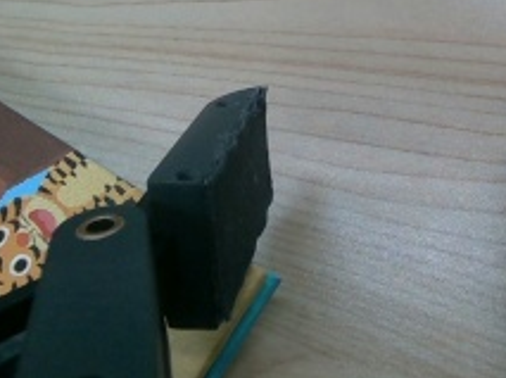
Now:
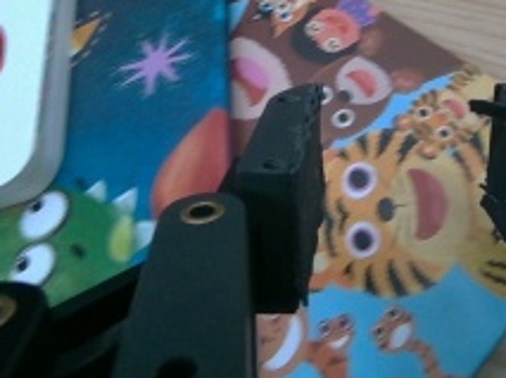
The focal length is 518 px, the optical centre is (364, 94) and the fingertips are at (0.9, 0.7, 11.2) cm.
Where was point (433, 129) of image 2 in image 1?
[6, 261]
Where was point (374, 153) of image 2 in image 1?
out of view
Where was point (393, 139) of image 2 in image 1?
out of view
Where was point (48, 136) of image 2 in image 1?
out of view
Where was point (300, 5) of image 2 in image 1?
out of view
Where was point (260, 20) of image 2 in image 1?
out of view
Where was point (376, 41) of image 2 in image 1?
out of view
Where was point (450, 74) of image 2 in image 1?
[45, 171]
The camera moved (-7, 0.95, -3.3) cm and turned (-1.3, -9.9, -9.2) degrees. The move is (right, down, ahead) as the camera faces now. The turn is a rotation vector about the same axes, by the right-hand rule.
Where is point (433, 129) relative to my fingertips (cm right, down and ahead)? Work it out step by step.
In image 1: (6, 261)
Lens distortion: small
Corrected for the turn = (6, 261) rotated by (1.3, 9.9, 9.2) degrees = (108, 186)
Disparity in x = 108 - 433 = -325 px
Pixels from centre = 108 - 364 = -256 px
Depth = (focal length · move right - pixels from centre · move ahead) / disparity = (518 · (-7) - (-256) · (-3.3)) / (-325) = (-3626 - 844.8) / (-325) = -4470.8 / (-325) = 13.8 cm
Right of the camera = (x - centre x) · depth / focal length = (433 - 364) · 13.8 / 518 = 1.8 cm
Down from the camera = (y - centre y) · depth / focal length = (129 - 94) · 13.8 / 518 = 0.9 cm
Offset = (right, down, depth) - fingertips = (1.8, 0.9, 13.8) - (0.9, 0.7, 11.2) = (0.9, 0.2, 2.6) cm
Between the fingers? no
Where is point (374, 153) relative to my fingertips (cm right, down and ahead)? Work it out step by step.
In image 1: out of view, so can't triangulate
Depth ≈ 13.6 cm
Right of the camera = (x - centre x) · depth / focal length = (374 - 364) · 13.6 / 518 = 0.3 cm
Down from the camera = (y - centre y) · depth / focal length = (153 - 94) · 13.6 / 518 = 1.5 cm
Offset = (right, down, depth) - fingertips = (0.3, 1.5, 13.6) - (0.9, 0.7, 11.2) = (-0.6, 0.8, 2.4) cm
Between the fingers? no
